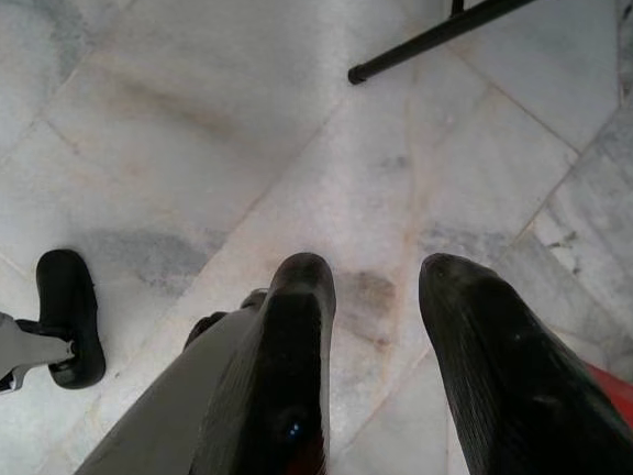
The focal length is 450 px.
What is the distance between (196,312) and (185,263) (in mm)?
73

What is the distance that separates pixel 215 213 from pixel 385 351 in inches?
12.52

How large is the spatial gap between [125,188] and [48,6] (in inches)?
11.40

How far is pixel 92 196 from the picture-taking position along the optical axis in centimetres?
65.1

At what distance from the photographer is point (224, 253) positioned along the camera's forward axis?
64.6 cm

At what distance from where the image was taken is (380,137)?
0.65 m

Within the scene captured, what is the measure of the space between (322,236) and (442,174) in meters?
0.20

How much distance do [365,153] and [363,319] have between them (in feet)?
0.80

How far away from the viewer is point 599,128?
0.65 meters

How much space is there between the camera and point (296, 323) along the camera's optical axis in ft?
0.22

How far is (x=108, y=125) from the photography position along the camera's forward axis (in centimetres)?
65.2

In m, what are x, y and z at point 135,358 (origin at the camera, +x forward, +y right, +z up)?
(0.648, -0.262, -0.176)

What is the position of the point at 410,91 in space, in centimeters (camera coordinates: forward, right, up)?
(64.5, 13.8, 21.3)

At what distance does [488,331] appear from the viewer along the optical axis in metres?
0.07

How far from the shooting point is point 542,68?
64.5 cm

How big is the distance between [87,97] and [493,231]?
627 millimetres

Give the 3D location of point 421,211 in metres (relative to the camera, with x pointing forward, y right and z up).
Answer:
(0.645, 0.154, 0.038)

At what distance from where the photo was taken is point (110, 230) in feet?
2.13
